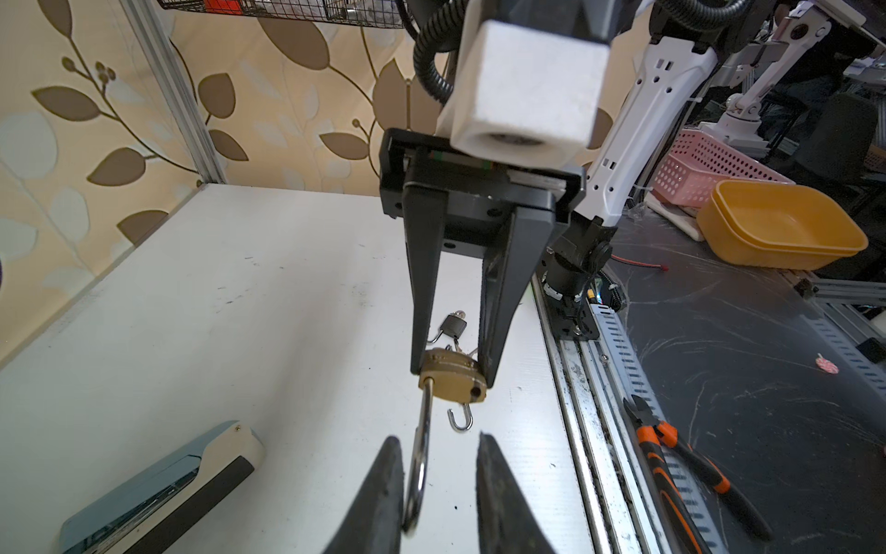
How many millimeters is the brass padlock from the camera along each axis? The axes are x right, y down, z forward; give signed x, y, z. (5, 39, 139)
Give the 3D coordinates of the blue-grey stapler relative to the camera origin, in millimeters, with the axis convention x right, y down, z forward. (-262, 195, 267)
